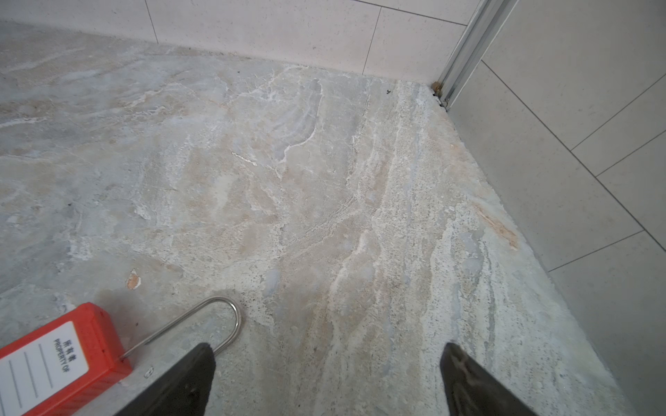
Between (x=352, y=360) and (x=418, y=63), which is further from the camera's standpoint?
(x=418, y=63)

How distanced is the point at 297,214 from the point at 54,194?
0.590ft

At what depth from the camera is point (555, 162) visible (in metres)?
0.276

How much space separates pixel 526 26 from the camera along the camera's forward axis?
1.009 ft

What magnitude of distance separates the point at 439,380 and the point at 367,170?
0.181m

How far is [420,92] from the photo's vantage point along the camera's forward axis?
373mm

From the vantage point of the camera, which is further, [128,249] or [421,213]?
[421,213]

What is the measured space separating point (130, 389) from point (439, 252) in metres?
0.235

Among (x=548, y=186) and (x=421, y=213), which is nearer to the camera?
(x=421, y=213)

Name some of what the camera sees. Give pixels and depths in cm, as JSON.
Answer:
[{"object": "red padlock", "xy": [61, 356], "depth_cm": 11.5}]

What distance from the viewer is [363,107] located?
0.317 m

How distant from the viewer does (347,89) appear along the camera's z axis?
0.334 meters

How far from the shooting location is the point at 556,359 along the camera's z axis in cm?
17.9

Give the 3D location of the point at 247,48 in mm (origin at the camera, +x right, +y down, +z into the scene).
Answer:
(-110, -248, 352)

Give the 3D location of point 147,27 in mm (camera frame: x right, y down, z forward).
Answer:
(-238, -254, 322)

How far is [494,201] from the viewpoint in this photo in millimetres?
265

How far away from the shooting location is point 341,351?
0.154m

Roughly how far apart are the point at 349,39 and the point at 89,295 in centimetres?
41.9
